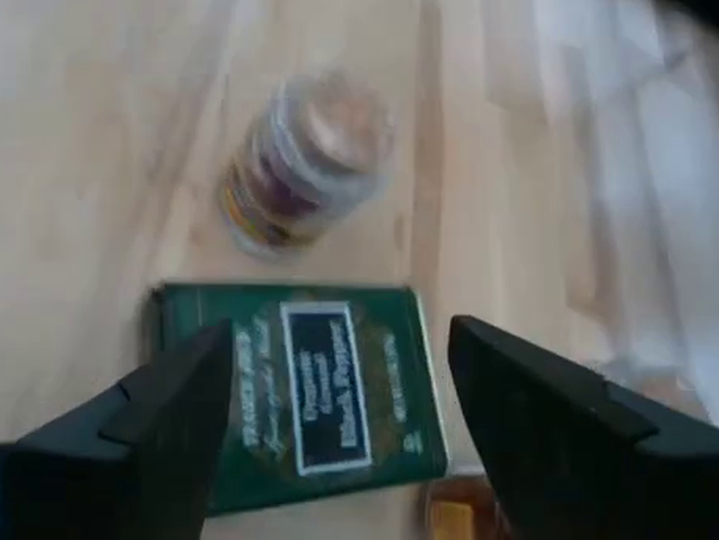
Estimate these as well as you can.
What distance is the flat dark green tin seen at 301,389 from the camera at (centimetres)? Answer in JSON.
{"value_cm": 12.9}
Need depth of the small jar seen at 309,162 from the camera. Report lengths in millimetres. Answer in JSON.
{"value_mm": 142}
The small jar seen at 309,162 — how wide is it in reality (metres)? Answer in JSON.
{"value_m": 0.042}
